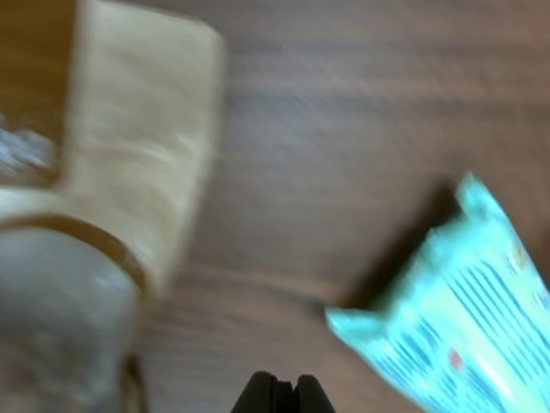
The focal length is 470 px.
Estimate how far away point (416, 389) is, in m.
0.176
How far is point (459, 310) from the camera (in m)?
0.173
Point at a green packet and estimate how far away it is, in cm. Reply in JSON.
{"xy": [461, 338], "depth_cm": 17.8}
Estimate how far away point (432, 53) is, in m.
0.183
